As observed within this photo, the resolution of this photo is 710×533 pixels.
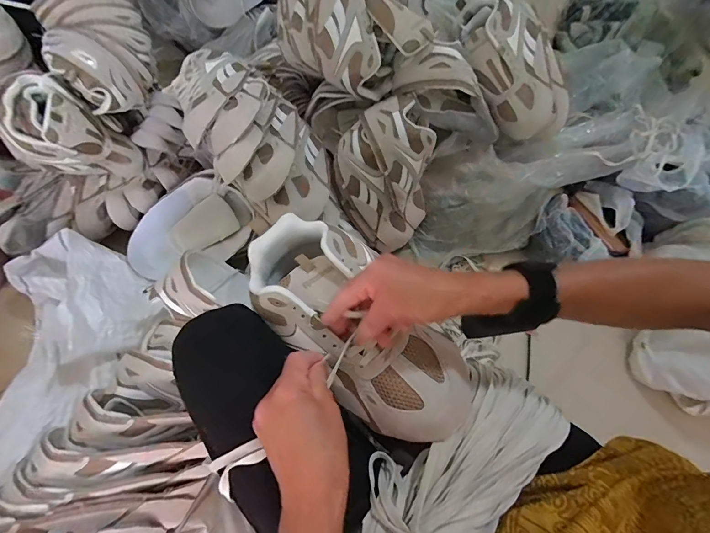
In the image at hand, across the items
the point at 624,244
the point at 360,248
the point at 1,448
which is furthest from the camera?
the point at 624,244

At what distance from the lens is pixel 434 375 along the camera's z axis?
0.328 metres

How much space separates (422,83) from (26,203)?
0.806 metres

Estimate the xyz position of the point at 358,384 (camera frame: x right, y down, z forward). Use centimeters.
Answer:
(0.4, 11.1, 33.4)

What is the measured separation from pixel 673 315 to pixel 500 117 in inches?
21.00

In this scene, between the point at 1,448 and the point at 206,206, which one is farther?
the point at 206,206

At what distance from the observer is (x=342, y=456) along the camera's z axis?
245 mm

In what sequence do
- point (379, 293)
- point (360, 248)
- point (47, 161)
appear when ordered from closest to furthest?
1. point (379, 293)
2. point (360, 248)
3. point (47, 161)

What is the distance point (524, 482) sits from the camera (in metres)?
0.302

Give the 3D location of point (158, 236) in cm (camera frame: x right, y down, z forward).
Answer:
(-39.5, -6.0, 71.6)

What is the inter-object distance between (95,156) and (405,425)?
2.356 feet

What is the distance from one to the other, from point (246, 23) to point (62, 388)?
0.869 metres

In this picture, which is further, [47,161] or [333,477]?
[47,161]

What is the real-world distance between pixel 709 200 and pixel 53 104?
3.899 feet

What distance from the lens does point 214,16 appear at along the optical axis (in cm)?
87.7

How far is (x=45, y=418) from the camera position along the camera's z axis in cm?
54.8

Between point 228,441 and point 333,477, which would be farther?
point 228,441

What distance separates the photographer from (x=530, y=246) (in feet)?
2.687

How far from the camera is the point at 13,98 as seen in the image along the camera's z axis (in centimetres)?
56.2

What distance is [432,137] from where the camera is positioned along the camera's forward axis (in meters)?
0.624

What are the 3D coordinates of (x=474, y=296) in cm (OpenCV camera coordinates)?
(9.4, 2.4, 27.9)

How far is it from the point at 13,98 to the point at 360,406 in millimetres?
712

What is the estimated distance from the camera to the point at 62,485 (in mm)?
429
